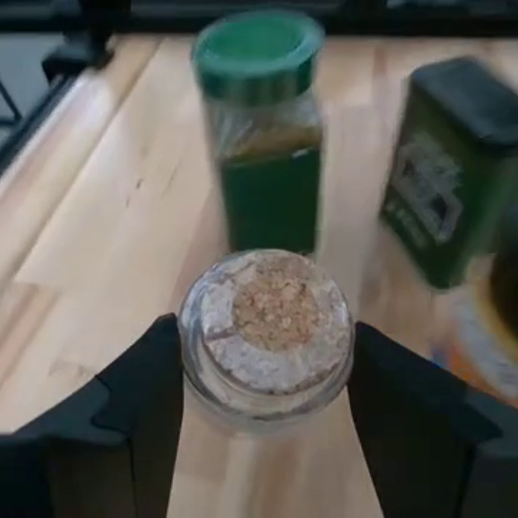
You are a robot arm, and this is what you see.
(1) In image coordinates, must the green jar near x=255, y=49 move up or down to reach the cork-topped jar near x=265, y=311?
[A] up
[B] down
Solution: B
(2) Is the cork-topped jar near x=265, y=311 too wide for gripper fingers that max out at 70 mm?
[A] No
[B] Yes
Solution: A
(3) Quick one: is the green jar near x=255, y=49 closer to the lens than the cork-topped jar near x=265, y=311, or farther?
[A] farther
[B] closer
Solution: A
